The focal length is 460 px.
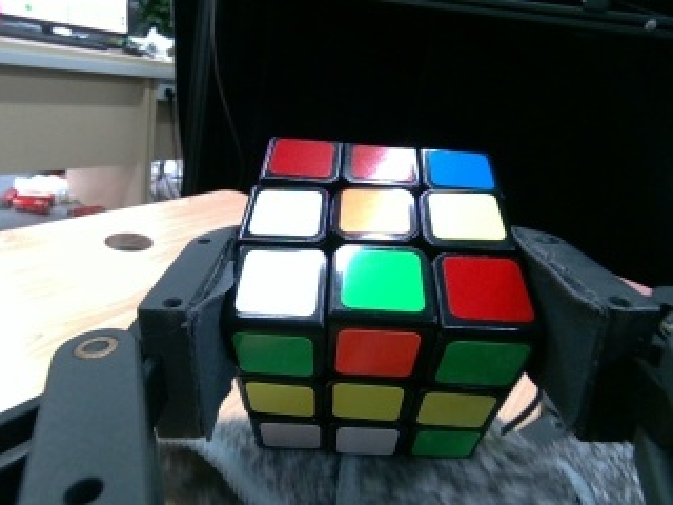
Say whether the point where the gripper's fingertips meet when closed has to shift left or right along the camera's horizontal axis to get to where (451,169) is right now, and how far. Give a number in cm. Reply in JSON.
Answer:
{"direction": "right", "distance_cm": 2.2}

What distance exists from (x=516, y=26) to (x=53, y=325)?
3.610 feet

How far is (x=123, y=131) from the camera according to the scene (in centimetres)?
173.7

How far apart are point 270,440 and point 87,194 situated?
2.200m

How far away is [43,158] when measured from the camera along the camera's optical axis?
152.0 cm

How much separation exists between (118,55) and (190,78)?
339mm

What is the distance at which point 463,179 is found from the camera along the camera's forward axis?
0.371 ft

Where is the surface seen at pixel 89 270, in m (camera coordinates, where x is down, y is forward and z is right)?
(0.016, 0.413, -0.228)

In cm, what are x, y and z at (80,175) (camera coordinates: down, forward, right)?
(-34.2, 199.7, -113.8)

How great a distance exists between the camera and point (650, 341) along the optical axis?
0.228ft

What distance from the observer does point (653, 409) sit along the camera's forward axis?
66 mm

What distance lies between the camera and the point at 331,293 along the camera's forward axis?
0.088 meters

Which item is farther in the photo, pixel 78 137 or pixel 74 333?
pixel 78 137

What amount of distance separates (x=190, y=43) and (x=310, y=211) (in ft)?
5.218

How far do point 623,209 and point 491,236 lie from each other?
112.0 centimetres

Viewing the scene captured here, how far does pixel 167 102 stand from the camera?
182.8 cm

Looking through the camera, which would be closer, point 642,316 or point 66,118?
point 642,316

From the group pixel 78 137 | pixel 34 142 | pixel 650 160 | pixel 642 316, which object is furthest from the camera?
pixel 78 137

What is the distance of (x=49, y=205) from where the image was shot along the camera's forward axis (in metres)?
1.950

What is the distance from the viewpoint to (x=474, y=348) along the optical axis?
87 millimetres

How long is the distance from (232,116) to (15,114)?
2.204 feet

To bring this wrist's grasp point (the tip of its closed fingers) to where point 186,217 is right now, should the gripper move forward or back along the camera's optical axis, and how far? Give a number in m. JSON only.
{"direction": "forward", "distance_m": 0.464}

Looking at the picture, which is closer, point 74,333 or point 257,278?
point 257,278

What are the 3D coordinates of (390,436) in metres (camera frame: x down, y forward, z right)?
(0.045, 0.112, 0.013)

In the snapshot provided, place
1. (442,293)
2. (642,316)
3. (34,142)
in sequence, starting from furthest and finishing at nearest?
(34,142), (442,293), (642,316)

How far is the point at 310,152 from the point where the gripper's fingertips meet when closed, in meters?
0.033

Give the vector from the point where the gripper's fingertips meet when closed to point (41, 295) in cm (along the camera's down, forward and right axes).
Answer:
(3.3, 25.1, -24.7)
